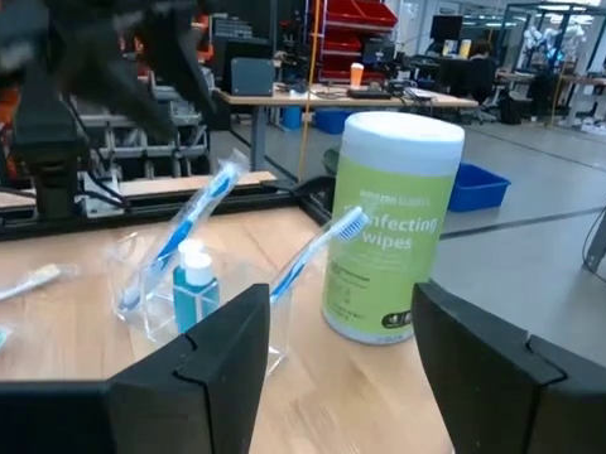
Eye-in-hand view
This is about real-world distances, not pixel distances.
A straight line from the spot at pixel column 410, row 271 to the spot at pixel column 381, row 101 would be 2.301 m long.
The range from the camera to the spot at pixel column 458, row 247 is 2.490 m.
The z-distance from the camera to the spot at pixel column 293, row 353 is 0.392 m.
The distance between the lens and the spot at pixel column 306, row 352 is 0.395 m.
